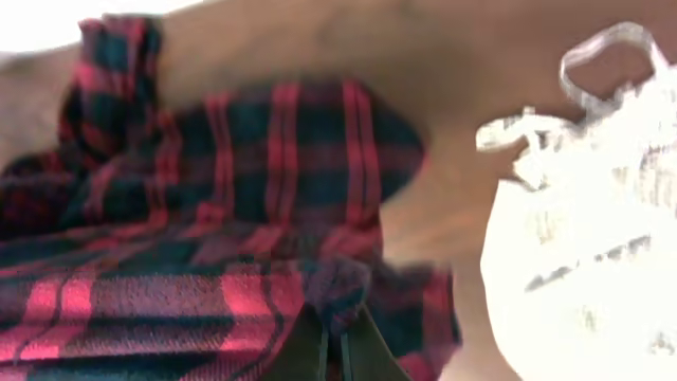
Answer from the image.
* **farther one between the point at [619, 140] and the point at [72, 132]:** the point at [72, 132]
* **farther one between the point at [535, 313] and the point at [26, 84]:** the point at [26, 84]
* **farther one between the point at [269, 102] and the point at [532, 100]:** the point at [269, 102]
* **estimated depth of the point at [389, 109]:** 37.0 cm
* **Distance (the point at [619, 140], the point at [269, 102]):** 34.7 cm
